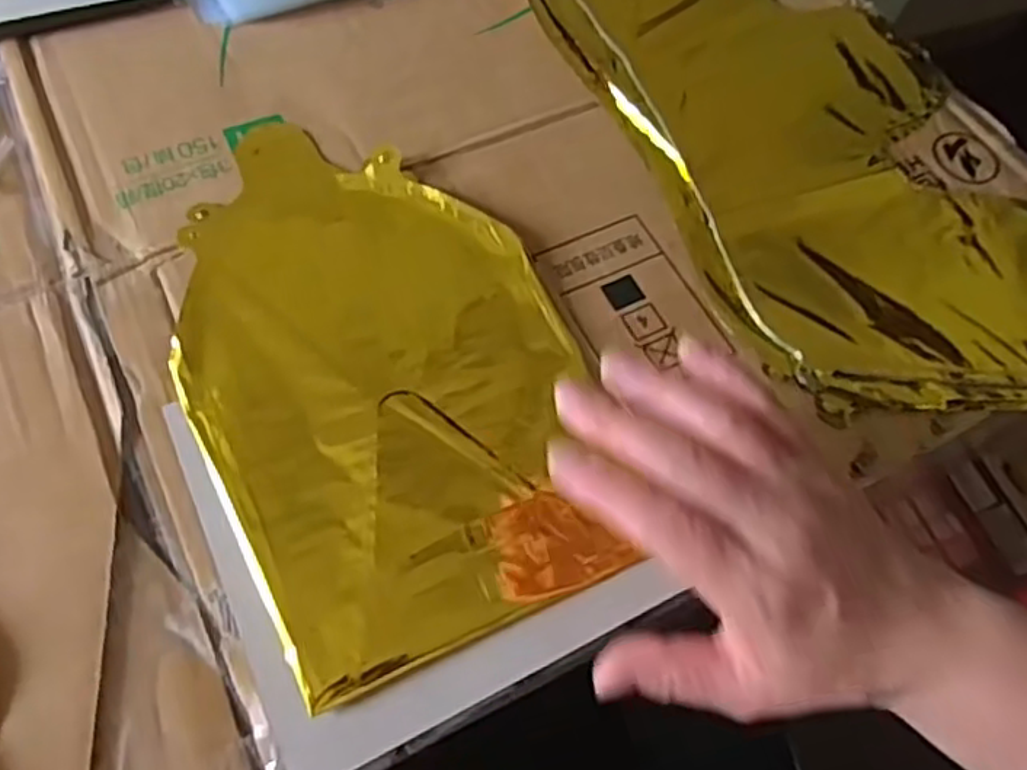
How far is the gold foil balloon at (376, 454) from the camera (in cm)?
38.8
